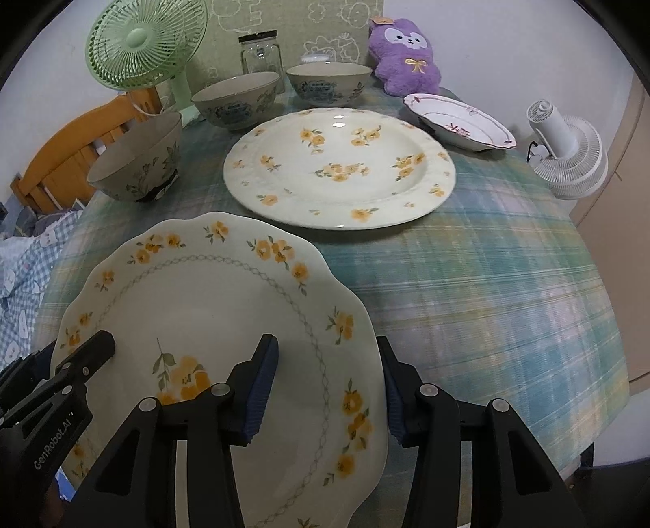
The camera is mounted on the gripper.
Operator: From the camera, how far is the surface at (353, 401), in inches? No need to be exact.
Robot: 4 in
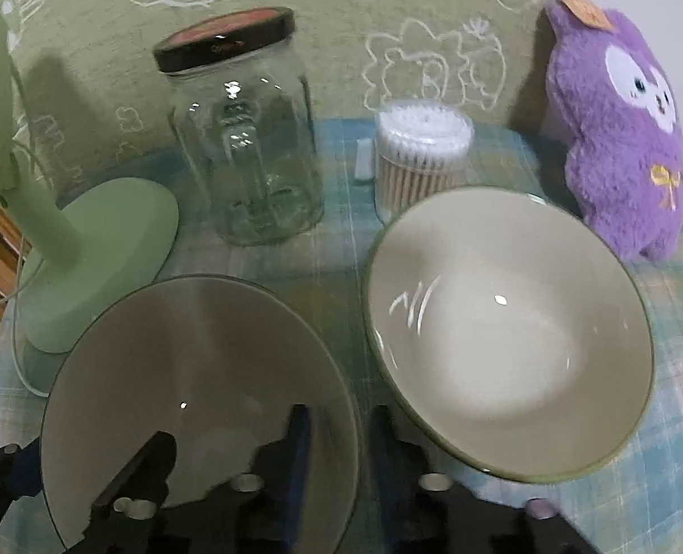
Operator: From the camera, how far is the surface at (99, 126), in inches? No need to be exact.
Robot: 10 in
